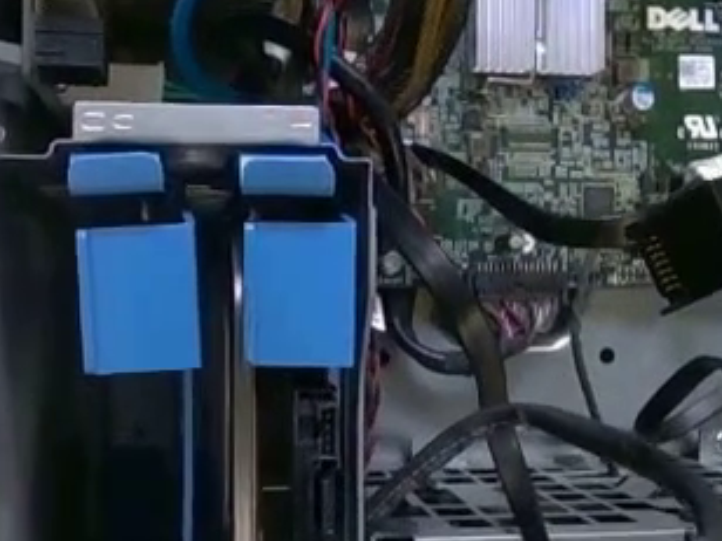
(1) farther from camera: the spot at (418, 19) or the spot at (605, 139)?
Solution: spot at (605, 139)
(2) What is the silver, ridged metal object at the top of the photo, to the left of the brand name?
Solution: It appears to be a heat sink mounted on the circuit board.
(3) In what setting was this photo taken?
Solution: Inside an open computer case
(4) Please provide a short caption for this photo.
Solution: Blue latches and black cables among electronic components
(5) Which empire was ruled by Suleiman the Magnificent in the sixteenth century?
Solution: Suleiman the Magnificent ruled the Ottoman Empire.
